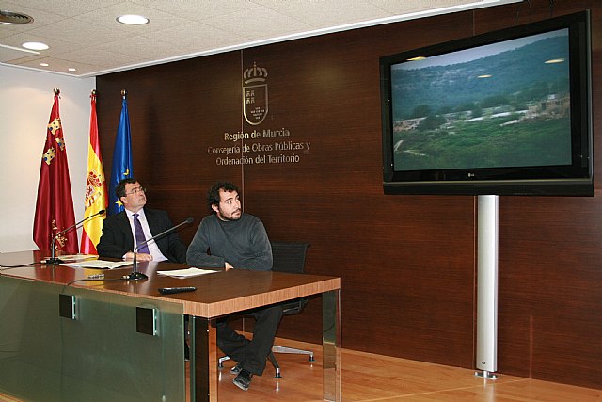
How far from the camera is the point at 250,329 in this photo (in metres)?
5.45

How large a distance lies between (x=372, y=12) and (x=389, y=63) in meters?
0.37

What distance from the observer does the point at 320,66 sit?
4.89 meters

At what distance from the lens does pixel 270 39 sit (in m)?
4.88

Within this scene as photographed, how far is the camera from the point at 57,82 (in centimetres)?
625

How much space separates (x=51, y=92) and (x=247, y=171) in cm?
237

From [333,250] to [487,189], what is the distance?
1.51m

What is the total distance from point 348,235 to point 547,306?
154cm

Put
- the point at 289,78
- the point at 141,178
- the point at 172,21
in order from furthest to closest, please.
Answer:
the point at 141,178 > the point at 289,78 > the point at 172,21

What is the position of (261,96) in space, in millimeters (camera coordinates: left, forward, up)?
(339, 5270, 907)

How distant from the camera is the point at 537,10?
3893 mm

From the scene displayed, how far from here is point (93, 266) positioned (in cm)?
395

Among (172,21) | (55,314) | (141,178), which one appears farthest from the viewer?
(141,178)

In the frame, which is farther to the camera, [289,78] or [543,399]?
[289,78]

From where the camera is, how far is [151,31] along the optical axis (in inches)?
181

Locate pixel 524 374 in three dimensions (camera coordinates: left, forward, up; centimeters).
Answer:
(-148, 403, -115)

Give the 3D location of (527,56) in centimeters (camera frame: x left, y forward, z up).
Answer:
(-131, 352, 83)

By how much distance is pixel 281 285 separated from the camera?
3.18 m

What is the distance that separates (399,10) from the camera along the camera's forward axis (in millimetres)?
4133

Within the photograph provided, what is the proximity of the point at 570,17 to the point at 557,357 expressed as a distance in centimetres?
210

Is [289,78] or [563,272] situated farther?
[289,78]

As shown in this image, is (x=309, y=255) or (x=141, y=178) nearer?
(x=309, y=255)

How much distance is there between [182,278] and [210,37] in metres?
2.19
